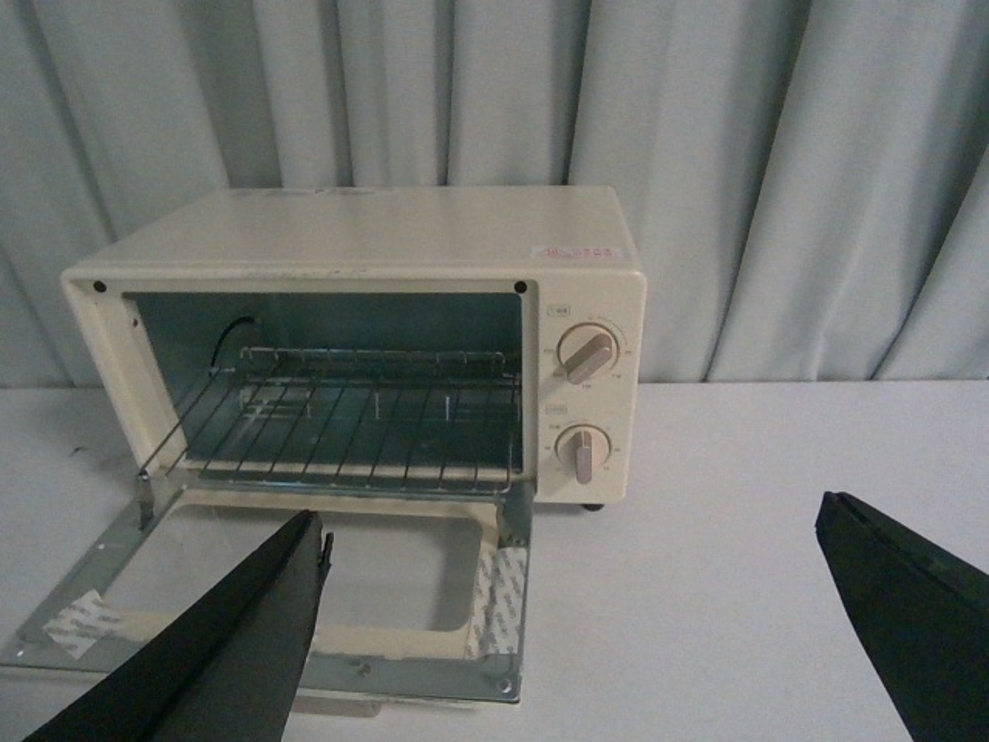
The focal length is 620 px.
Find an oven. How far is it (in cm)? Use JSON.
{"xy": [399, 362], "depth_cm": 57.5}
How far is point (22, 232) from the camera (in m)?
0.554
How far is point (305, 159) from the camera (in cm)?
51.8
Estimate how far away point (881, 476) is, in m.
0.499
